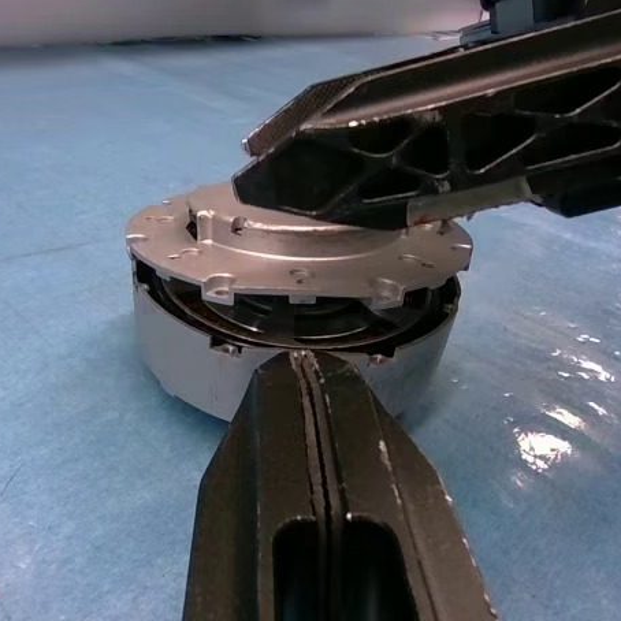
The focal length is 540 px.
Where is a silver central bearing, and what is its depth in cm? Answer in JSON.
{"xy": [242, 285], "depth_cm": 11.0}
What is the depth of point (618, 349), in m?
0.21
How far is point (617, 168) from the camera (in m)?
0.09
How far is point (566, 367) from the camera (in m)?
0.19
